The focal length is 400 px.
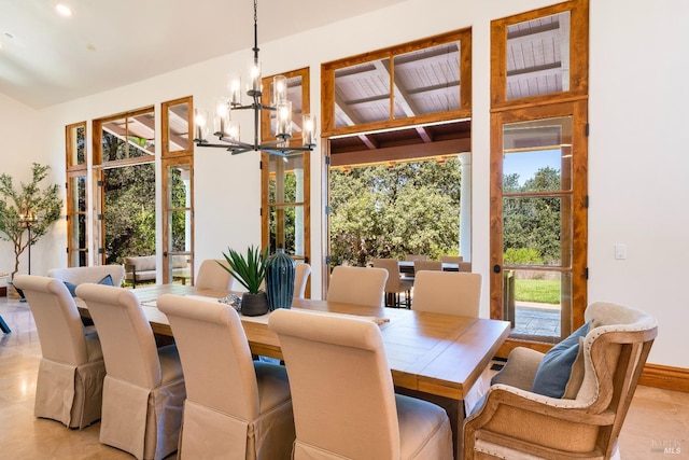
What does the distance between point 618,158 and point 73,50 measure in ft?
21.5

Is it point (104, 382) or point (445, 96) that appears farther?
point (445, 96)

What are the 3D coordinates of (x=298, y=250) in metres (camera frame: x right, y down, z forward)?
(-0.54, 0.24, 4.70)

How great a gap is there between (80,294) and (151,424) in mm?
783

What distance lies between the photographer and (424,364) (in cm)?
156

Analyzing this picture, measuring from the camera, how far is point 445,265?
5.47m

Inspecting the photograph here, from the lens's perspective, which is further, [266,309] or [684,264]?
[684,264]

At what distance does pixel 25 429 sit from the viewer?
248cm

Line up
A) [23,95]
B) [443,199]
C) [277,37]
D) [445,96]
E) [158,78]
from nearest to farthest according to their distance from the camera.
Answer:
[445,96], [277,37], [158,78], [23,95], [443,199]

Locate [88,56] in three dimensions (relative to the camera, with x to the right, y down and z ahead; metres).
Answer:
(-3.54, -2.40, 5.51)

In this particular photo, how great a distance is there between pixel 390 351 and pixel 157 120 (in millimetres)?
5408

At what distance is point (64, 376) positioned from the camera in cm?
251

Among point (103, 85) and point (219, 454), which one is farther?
point (103, 85)

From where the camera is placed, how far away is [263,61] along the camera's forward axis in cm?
486

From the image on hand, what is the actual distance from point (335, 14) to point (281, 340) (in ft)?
12.7

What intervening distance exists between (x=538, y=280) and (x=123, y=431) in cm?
325

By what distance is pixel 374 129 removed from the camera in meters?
4.21

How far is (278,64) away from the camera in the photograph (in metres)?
4.77

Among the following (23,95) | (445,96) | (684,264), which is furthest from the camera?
(23,95)

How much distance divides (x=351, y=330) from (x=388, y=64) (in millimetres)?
3663

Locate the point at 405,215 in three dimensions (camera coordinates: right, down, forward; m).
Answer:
(1.51, -0.35, 9.88)

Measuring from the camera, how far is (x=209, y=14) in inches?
173

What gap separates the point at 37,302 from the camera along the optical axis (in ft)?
8.21
